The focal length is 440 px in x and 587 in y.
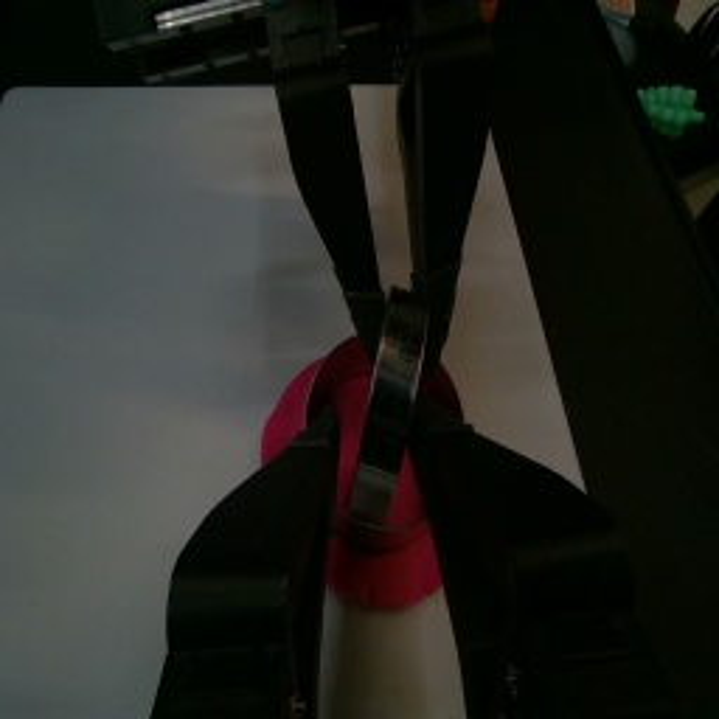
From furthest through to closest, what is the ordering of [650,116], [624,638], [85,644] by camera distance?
1. [650,116]
2. [85,644]
3. [624,638]

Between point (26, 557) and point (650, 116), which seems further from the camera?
point (650, 116)

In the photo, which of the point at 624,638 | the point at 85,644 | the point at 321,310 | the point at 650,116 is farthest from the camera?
the point at 650,116

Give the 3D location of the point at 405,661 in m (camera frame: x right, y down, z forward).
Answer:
(0.015, 0.076, 0.150)

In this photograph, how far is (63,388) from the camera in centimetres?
17.0

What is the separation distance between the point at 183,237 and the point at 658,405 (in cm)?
21.8

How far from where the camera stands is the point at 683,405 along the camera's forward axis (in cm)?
19.1

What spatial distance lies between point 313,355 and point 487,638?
4.26 inches

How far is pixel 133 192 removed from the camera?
20.2 cm

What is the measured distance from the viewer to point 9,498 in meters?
0.156

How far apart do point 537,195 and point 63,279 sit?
0.732 feet

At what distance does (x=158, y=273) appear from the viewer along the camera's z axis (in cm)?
19.0

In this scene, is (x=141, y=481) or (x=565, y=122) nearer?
(x=141, y=481)

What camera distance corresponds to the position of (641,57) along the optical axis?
0.264 meters

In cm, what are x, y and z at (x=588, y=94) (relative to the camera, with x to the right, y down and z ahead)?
(13.0, -11.7, 25.0)

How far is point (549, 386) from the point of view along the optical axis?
0.188 meters

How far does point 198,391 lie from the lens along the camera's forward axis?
17.5 cm

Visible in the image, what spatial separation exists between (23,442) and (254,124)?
0.146m

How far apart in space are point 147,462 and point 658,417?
211 millimetres

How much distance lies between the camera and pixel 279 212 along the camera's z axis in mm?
206

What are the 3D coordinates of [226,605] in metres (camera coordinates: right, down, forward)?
(-0.022, 0.029, 0.070)

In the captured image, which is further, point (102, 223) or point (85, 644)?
point (102, 223)
